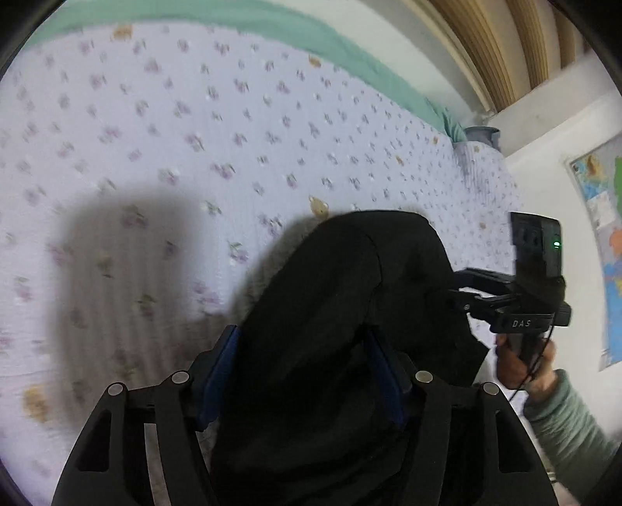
Please give distance of the floral bedspread at (x=175, y=136) from the surface at (x=299, y=385). Write "not visible" for anything that's not in the picture.
Close to 0.185 metres.

Estimate the real-world distance between the surface at (x=408, y=115) and the surface at (x=470, y=202).
0.264 metres or so.

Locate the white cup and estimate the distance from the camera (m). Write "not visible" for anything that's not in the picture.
not visible

Is the distance from the camera to the surface at (x=427, y=139) greater than the distance to the surface at (x=299, y=132)? Yes or no?
Yes.

